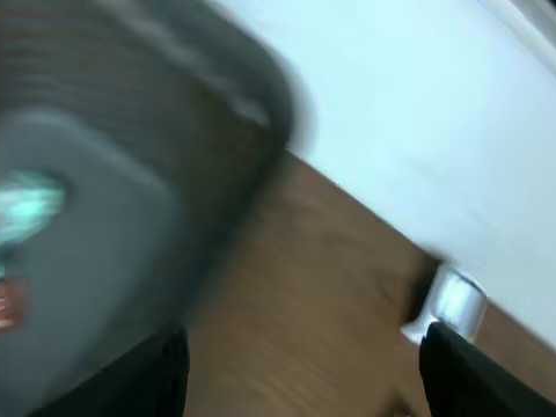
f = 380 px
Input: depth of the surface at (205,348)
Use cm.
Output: 47.7 centimetres
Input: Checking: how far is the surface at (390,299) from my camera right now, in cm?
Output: 61.7 centimetres
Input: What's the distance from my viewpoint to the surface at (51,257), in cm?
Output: 41.7 centimetres
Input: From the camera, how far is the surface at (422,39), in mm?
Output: 392 millimetres
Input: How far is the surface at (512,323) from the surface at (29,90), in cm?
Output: 88.0 centimetres
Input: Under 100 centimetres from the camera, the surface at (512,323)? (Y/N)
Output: Y
